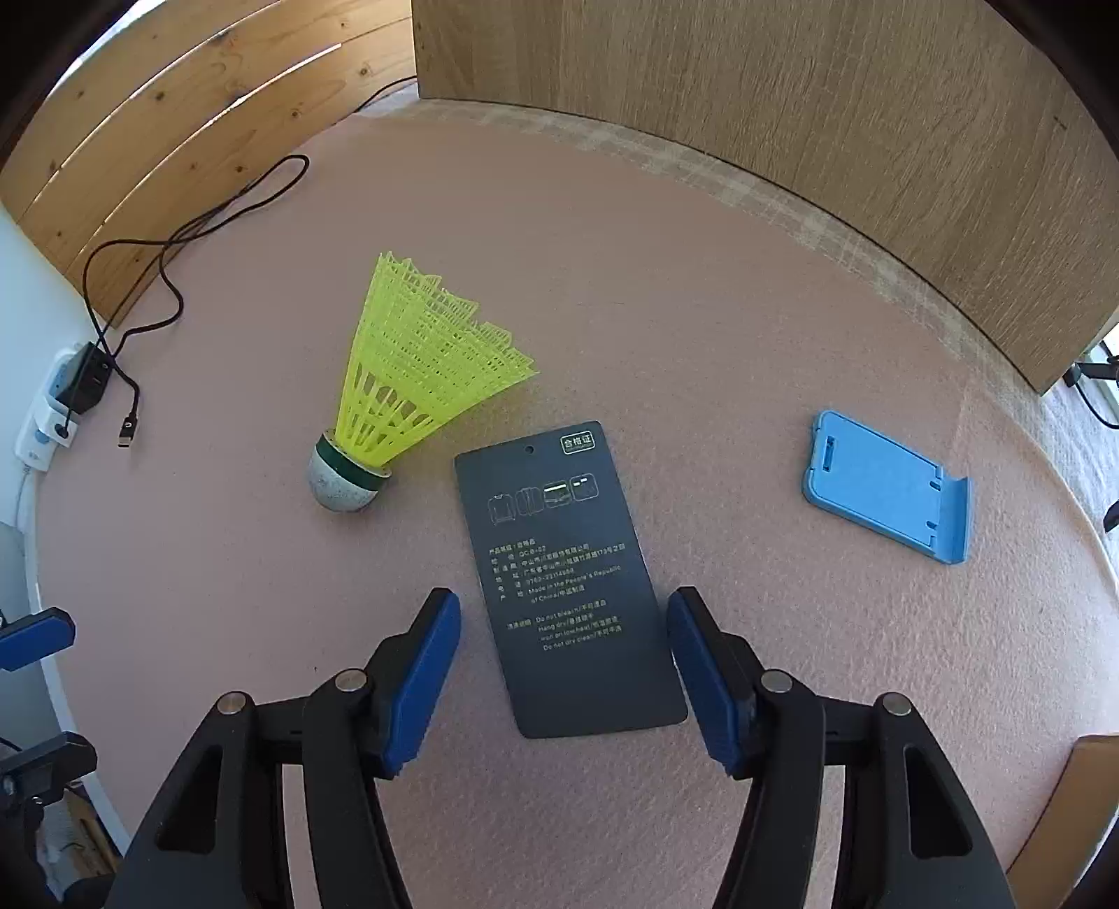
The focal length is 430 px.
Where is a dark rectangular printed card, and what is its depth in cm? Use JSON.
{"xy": [571, 581], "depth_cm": 12.7}
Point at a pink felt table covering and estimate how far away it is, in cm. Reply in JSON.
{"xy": [700, 336], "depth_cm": 15.2}
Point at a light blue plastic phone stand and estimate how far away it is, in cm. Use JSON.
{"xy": [889, 490], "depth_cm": 12.2}
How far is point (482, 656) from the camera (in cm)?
12.2
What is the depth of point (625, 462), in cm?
13.8
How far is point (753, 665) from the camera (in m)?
0.078
